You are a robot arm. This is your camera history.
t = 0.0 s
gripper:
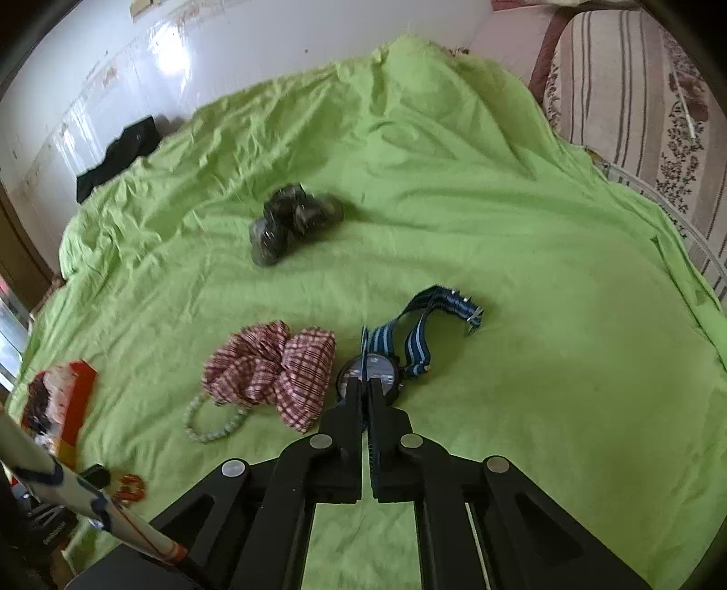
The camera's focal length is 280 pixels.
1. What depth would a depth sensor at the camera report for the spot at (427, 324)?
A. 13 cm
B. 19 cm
B.
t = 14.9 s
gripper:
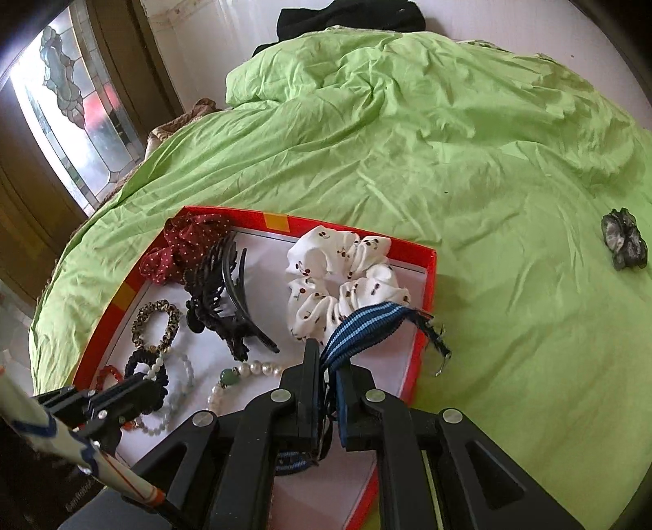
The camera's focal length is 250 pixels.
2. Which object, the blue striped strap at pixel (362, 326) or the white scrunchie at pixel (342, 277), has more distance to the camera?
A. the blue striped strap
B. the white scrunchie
B.
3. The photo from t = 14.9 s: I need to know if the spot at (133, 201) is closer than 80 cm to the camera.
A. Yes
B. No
A.
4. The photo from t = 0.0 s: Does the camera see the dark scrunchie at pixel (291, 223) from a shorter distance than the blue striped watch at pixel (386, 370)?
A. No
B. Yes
A.
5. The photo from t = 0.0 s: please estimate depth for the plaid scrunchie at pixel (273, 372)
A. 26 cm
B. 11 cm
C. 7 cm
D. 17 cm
D.
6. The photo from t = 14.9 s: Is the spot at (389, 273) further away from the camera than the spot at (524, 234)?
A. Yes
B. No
B.
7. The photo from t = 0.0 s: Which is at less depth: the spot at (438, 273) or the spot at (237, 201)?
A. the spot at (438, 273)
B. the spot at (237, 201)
A.
